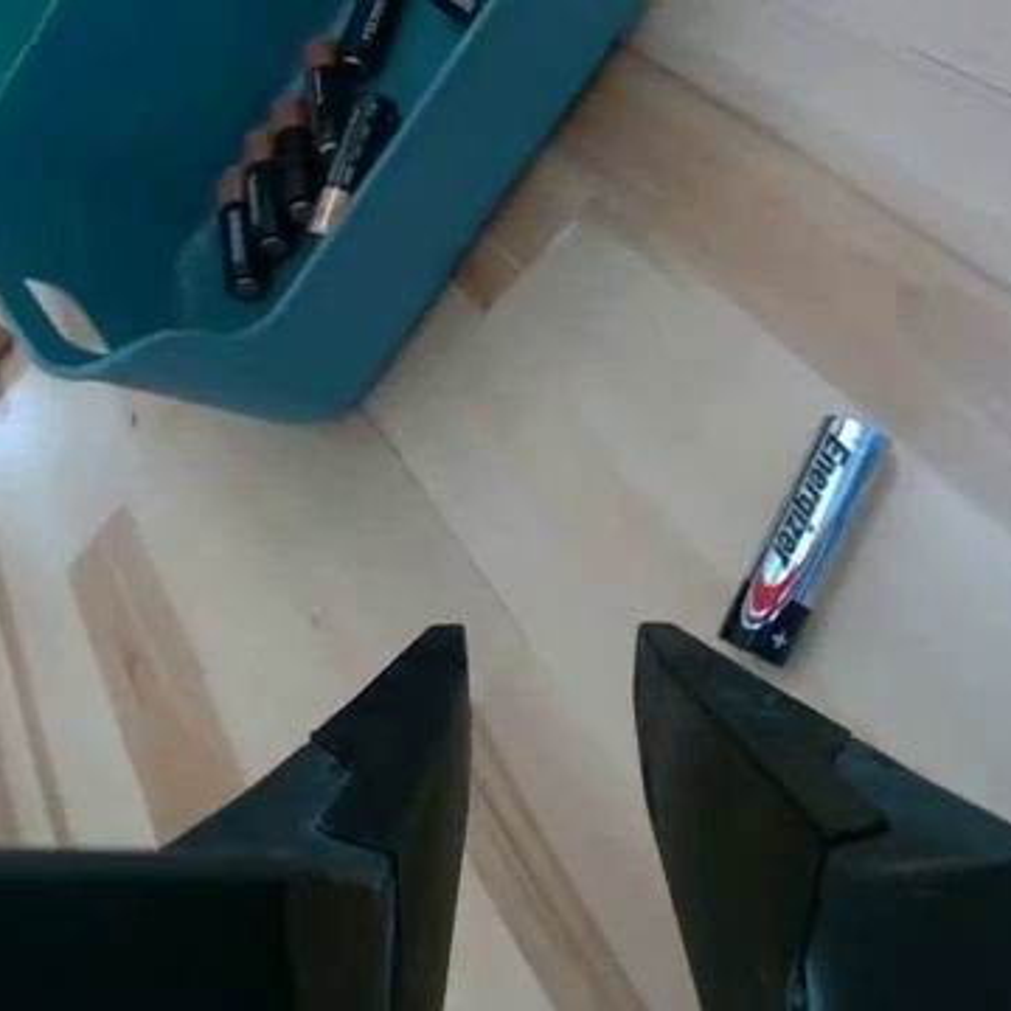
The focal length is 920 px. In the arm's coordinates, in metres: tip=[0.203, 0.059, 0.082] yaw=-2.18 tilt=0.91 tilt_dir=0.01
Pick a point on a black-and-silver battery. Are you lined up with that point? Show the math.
Black-and-silver battery: pixel (773, 602)
Where the gripper would land if lowered straight down: (788, 736)
Gap right in the image: about 0.005 m
Gap up in the image: about 0.023 m
Image right, in the arm's axes = (cos(yaw), sin(yaw)) = (cos(-2.18), sin(-2.18)) = (-0.572, -0.820)
Image up, in the arm's axes = (-sin(yaw), cos(yaw)) = (0.820, -0.572)
Move = gap right * image right + gap up * image up = 0.005 * (-0.572, -0.820) + 0.023 * (0.820, -0.572) = (0.016, -0.017) m
Goal = tip + move = (0.203, 0.059) + (0.016, -0.017) = (0.219, 0.042) m
Length of the move = sqrt(0.016^2 + (-0.017)^2) = 0.023 m
Lined up (within 0.02 m)? 0.023 >= 0.02, so no
